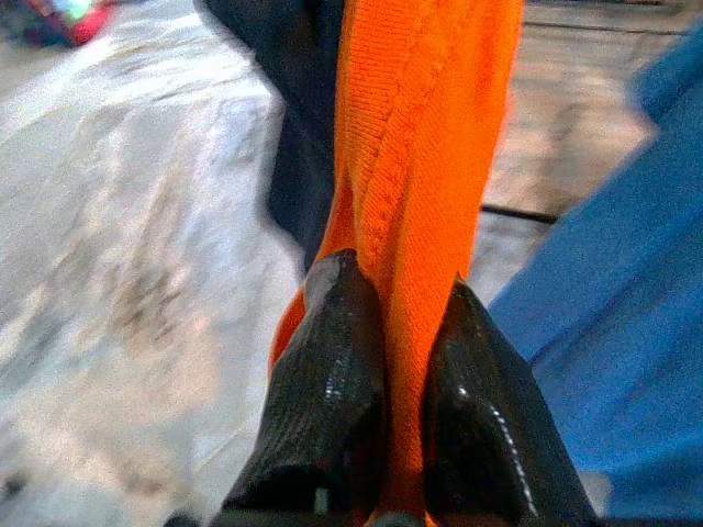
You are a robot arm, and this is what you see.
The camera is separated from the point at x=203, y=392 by 783 mm.
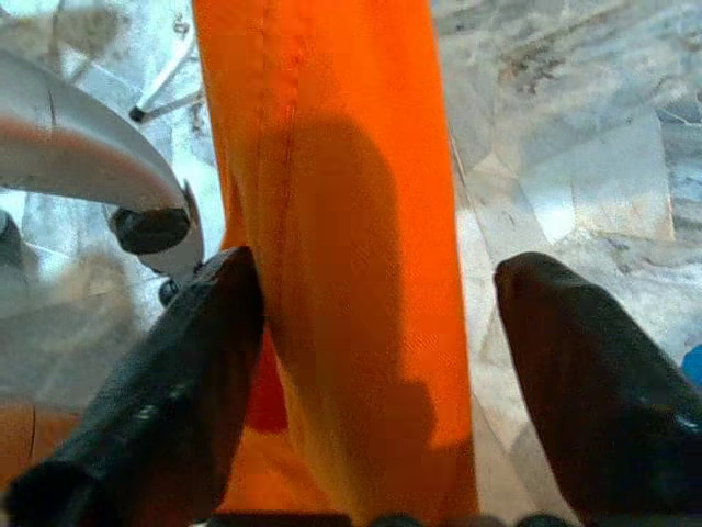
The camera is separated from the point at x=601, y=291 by 78 mm.
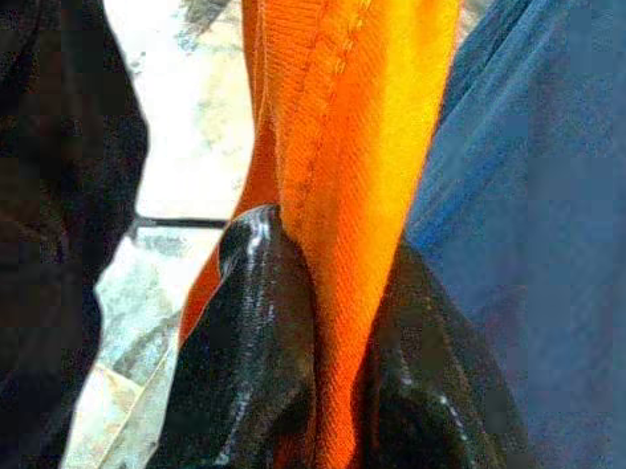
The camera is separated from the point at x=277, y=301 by 64 mm.
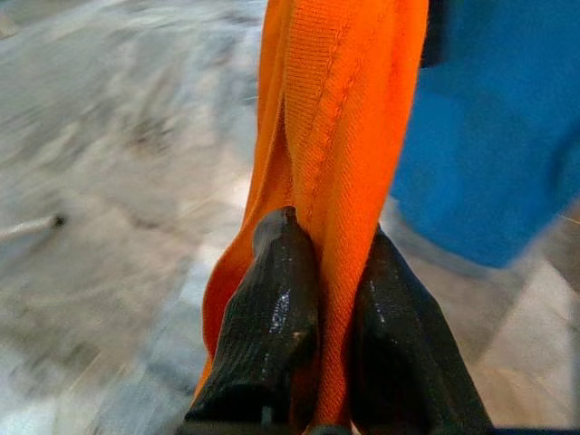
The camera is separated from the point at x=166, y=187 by 983 mm.
